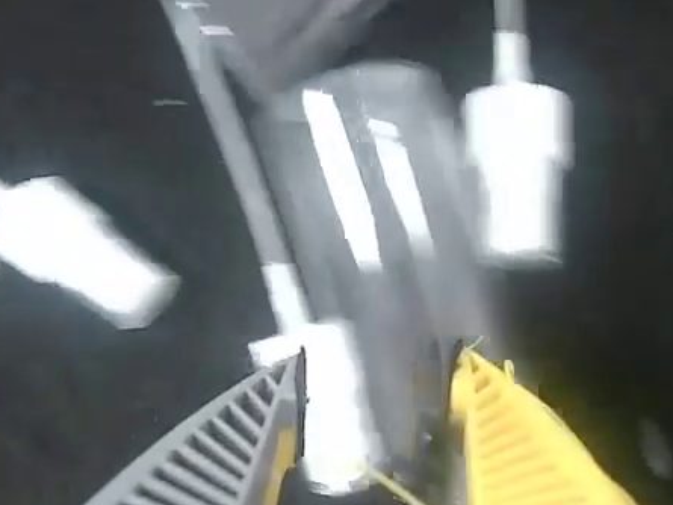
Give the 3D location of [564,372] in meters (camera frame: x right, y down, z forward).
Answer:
(0.066, 0.035, 0.191)

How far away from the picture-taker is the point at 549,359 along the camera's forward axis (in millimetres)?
193

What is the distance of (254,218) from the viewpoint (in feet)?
0.75

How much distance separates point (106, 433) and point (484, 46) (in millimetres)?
175

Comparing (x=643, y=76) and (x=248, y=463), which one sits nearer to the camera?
(x=248, y=463)

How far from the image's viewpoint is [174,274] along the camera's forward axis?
0.760 ft

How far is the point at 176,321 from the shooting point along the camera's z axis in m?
0.23

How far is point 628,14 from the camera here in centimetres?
21.0

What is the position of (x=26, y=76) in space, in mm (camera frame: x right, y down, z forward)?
(-111, -63, 262)

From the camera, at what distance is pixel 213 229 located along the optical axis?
0.23 metres

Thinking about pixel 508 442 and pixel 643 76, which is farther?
pixel 643 76

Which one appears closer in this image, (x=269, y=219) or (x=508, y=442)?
(x=508, y=442)

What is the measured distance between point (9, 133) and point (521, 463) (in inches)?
8.91

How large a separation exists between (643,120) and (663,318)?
0.06m

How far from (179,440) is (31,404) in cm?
15.6

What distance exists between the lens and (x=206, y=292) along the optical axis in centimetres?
22.7

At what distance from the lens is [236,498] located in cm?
9.8

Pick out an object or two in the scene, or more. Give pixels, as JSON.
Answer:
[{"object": "capless bottle", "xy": [371, 227]}]
